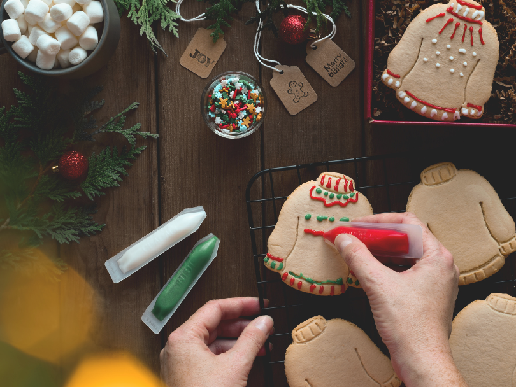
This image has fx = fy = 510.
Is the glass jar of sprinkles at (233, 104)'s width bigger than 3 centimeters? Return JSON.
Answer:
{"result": true}
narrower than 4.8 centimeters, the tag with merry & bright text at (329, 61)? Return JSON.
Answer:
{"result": true}
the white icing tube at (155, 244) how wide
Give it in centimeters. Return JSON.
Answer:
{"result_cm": 2}
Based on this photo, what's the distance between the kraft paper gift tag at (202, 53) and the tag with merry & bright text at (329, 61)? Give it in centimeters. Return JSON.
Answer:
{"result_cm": 11}
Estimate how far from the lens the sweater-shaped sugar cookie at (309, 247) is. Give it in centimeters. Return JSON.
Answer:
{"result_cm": 41}
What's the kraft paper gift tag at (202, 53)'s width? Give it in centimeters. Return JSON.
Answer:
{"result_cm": 3}
